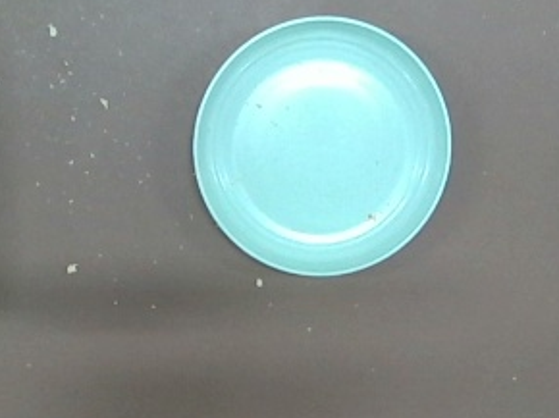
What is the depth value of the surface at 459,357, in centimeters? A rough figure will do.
around 63 centimeters
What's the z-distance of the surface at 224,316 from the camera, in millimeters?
around 613 millimeters
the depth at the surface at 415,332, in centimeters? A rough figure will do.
around 63 centimeters
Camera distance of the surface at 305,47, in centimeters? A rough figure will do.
around 58 centimeters
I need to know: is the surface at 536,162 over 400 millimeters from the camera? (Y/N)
Y
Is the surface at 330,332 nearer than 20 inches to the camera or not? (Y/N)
N
